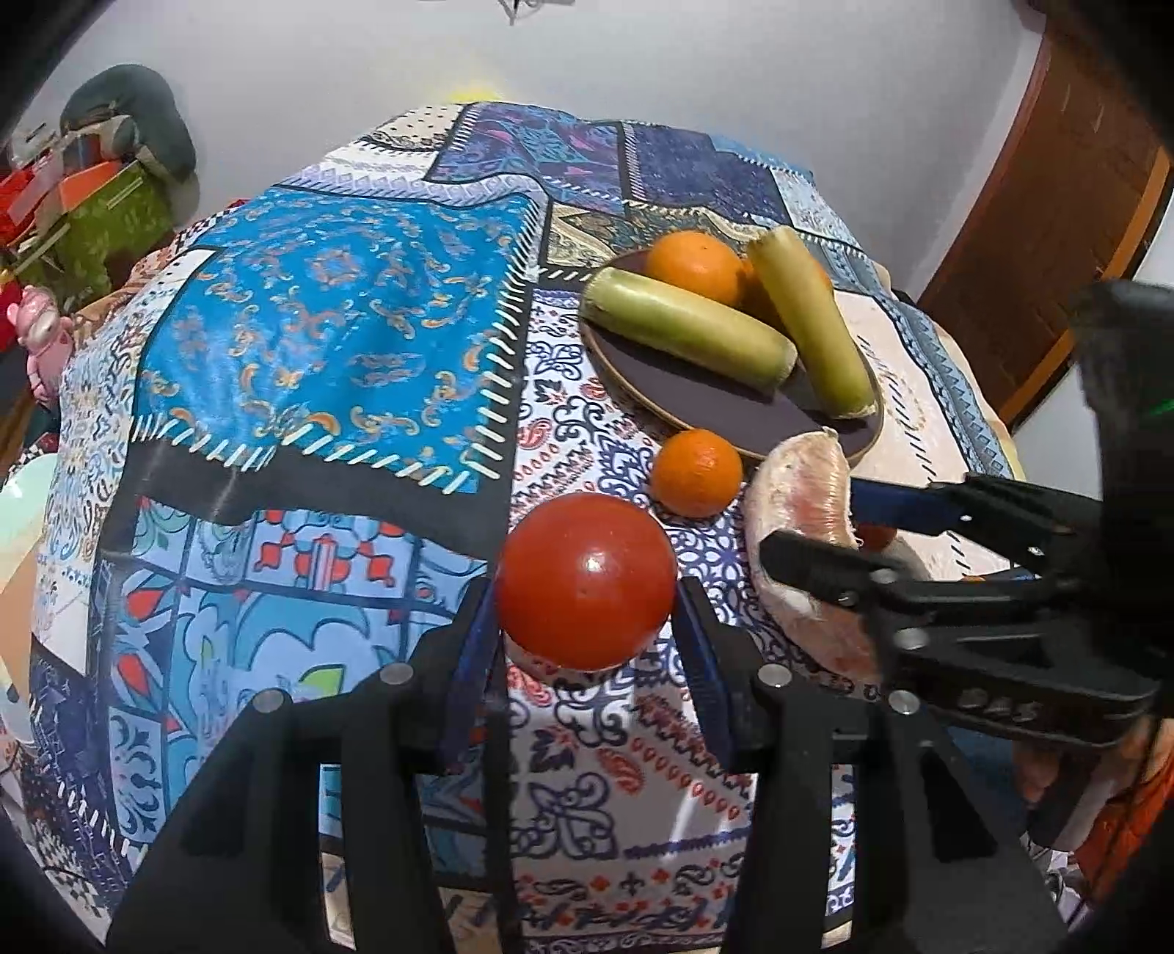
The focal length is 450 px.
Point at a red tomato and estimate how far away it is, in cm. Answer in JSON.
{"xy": [588, 568], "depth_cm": 10.2}
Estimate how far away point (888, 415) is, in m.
0.26
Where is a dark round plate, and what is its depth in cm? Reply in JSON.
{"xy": [674, 389], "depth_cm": 22.2}
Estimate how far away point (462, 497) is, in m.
0.17
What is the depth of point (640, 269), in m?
0.27
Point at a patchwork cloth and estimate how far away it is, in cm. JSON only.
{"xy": [307, 435], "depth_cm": 15.5}
